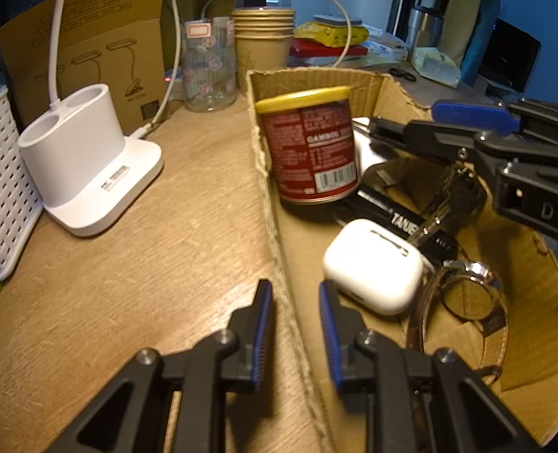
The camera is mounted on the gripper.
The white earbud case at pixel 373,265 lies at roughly twelve centimetres from the camera.
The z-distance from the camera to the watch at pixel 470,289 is ten centimetres.
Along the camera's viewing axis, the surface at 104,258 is fourteen centimetres out.
